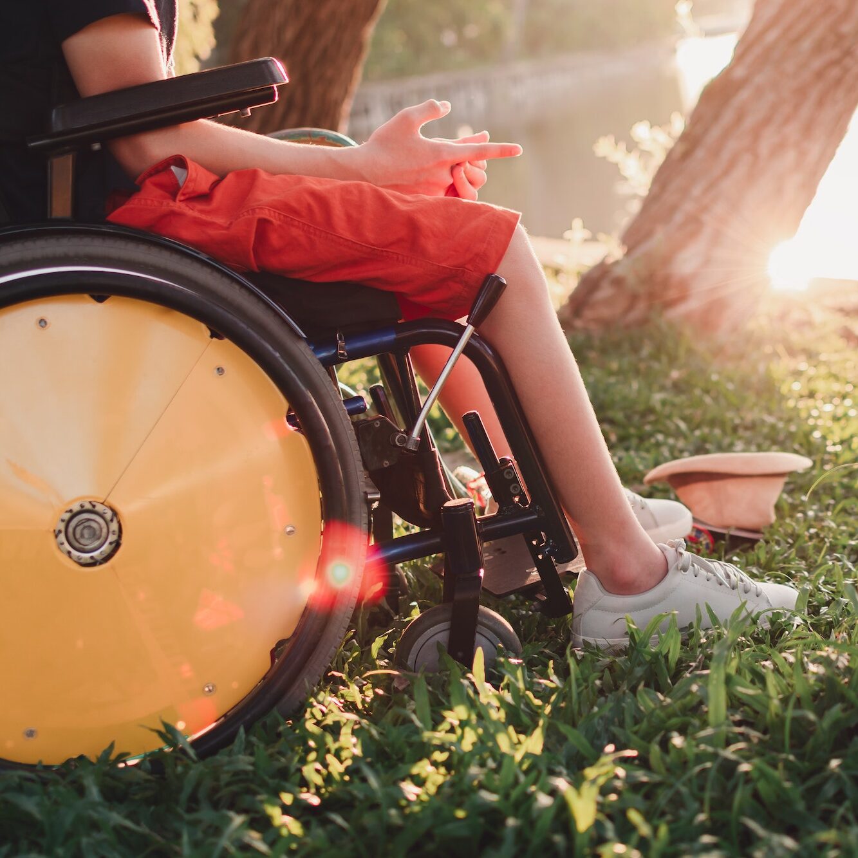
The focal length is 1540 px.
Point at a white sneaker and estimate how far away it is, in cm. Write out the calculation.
Pixel: (672, 598)
Opposite edges: (572, 615), (795, 589)
Apparent span = sqrt((795 - 572)**2 + (615 - 589)**2) = 225 px
Real span ~ 26.6 cm
Depth = focal length * real span / apparent span = 1540 * 26.6 / 225 = 182.1 cm
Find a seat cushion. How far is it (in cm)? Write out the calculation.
Pixel: (327, 302)
Opposite edges: (244, 276), (401, 316)
Apparent span = sqrt((401 - 244)**2 + (316 - 276)**2) = 162 px
Real span ~ 17.5 cm
Depth = focal length * real span / apparent span = 1540 * 17.5 / 162 = 166.4 cm
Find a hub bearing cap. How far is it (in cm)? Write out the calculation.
Pixel: (88, 533)
Opposite edges: (56, 541), (118, 524)
Apparent span = sqrt((118 - 56)**2 + (541 - 524)**2) = 64 px
Real span ~ 6.4 cm
Depth = focal length * real span / apparent span = 1540 * 6.4 / 64 = 154.0 cm
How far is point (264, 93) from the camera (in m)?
1.581
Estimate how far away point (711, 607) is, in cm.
183.1
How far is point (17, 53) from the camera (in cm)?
158.0
